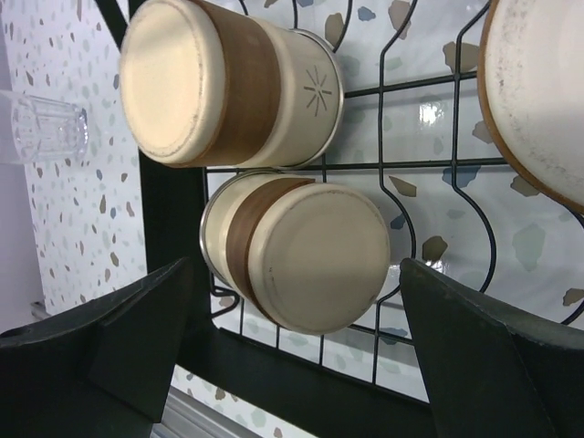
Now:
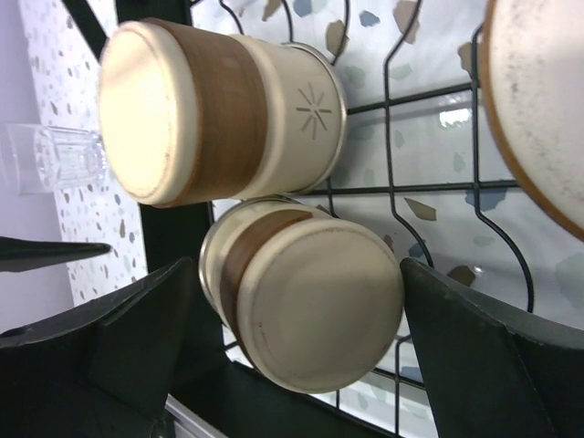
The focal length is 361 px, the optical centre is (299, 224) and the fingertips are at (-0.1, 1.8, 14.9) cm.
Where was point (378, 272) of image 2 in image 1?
[369, 234]
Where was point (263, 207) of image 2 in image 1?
[264, 177]
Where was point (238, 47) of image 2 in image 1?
[258, 28]
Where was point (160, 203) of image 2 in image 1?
[178, 162]
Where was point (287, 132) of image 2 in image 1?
[295, 108]
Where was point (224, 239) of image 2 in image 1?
[227, 205]
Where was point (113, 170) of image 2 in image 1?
[134, 131]
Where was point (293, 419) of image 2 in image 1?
[279, 374]
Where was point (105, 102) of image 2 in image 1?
[131, 68]
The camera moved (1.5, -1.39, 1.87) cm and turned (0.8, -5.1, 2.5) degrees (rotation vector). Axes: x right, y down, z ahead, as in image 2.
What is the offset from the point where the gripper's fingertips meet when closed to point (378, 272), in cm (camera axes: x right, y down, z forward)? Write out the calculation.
Same point in image 1: (369, 234)
Lens distortion: small
Corrected for the turn = (369, 234) rotated by (-0.8, 5.1, -2.5) degrees = (404, 235)
Parallax in y = 235 - 272 = -37 px
Pixels from centre = 235 - 224 = 11 px
Depth = (focal length * move down - pixels from centre * move ahead) / parallax = (361 * (-1.39) - 11 * 1.87) / (-37) = (-501.79 - 20.57) / (-37) = -522.36 / (-37) = 14.1 cm
Right of the camera = (x - centre x) * depth / focal length = (378 - 299) * 14.1 / 361 = 3.1 cm
Down from the camera = (y - centre y) * depth / focal length = (272 - 224) * 14.1 / 361 = 1.9 cm
Offset = (right, down, depth) - fingertips = (3.1, 1.9, 14.1) - (-0.1, 1.8, 14.9) = (3.2, 0.1, -0.8) cm
If I closed now, would that point be between the fingertips? maybe
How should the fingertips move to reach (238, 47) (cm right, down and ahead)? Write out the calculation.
Same point in image 1: (258, 28)
Lens distortion: small
Corrected for the turn = (258, 28) rotated by (-0.8, 5.1, -2.5) degrees = (282, 37)
Parallax in x = 282 - 238 = 44 px
Pixels from centre = 282 - 299 = -17 px
Depth = (focal length * move right - pixels from centre * move ahead) / parallax = (361 * 1.5 - (-17) * 1.87) / 44 = (541.5 - (-31.79)) / 44 = 573.29 / 44 = 13.0 cm
Right of the camera = (x - centre x) * depth / focal length = (238 - 299) * 13.0 / 361 = -2.2 cm
Down from the camera = (y - centre y) * depth / focal length = (47 - 224) * 13.0 / 361 = -6.4 cm
Offset = (right, down, depth) - fingertips = (-2.2, -6.4, 13.0) - (-0.1, 1.8, 14.9) = (-2.1, -8.2, -1.9) cm
If I closed now, would that point be between the fingertips? no
